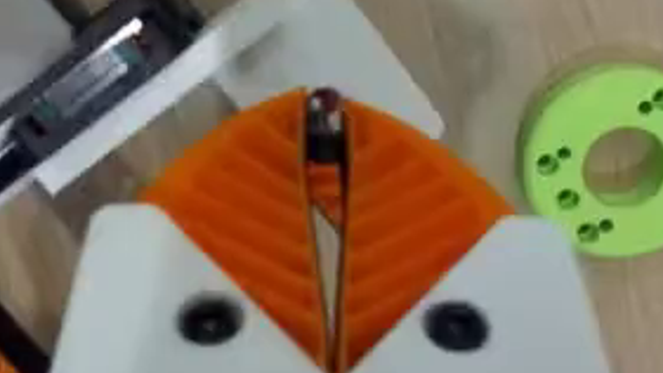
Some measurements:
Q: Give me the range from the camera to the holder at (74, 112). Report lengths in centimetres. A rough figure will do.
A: 20
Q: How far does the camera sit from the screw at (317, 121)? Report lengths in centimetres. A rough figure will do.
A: 16
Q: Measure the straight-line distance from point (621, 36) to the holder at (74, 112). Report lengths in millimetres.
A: 290
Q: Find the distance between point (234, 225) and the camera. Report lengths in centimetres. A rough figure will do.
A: 14
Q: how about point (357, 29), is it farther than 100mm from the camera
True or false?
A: True.
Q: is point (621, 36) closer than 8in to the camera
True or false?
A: False.
